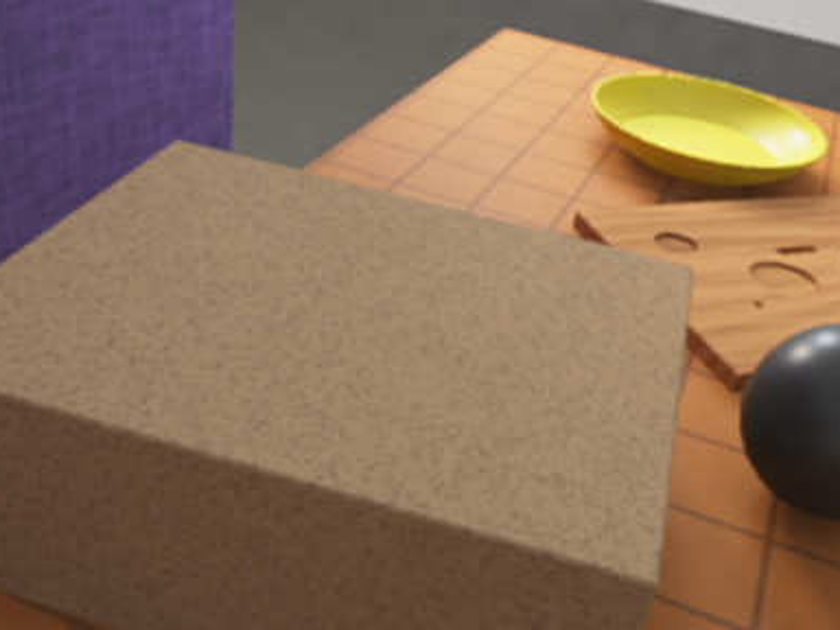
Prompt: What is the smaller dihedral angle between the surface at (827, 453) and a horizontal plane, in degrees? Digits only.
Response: 77

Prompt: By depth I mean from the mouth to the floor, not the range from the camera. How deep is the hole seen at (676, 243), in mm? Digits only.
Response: 3

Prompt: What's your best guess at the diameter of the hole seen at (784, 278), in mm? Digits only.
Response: 34

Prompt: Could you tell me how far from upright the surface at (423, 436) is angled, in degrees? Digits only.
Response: 90

